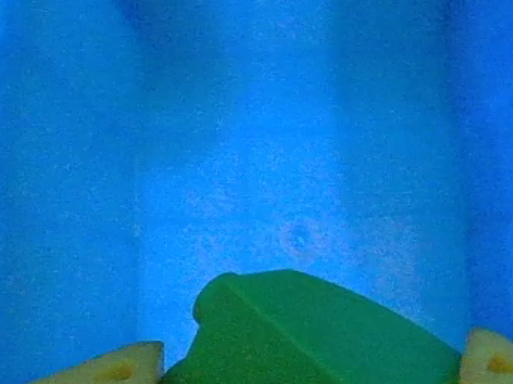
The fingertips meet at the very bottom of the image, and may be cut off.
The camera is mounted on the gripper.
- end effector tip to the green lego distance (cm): 2.0
